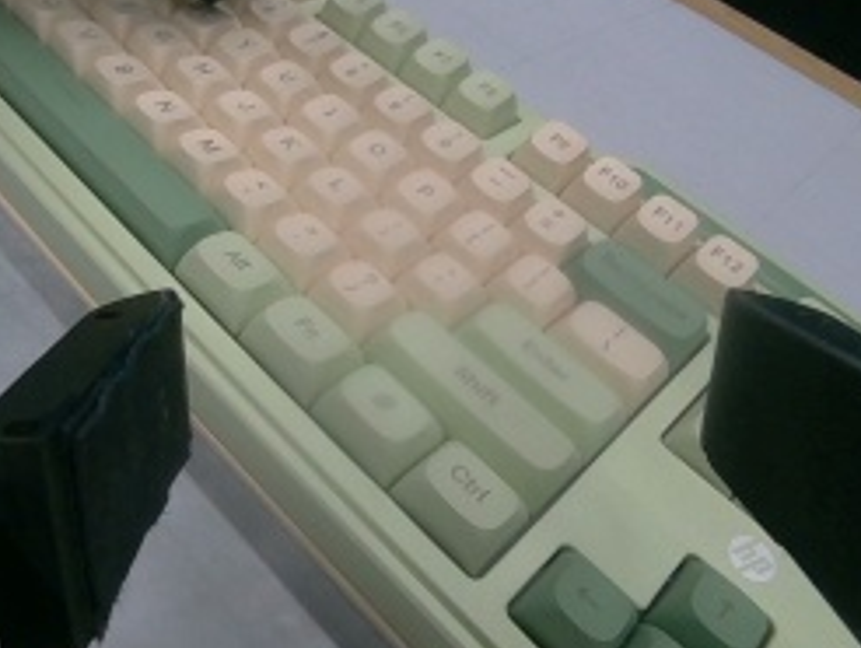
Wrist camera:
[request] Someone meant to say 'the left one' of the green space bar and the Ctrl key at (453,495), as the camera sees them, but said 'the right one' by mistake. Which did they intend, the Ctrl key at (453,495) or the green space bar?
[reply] the green space bar
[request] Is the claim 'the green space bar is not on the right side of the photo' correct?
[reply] yes
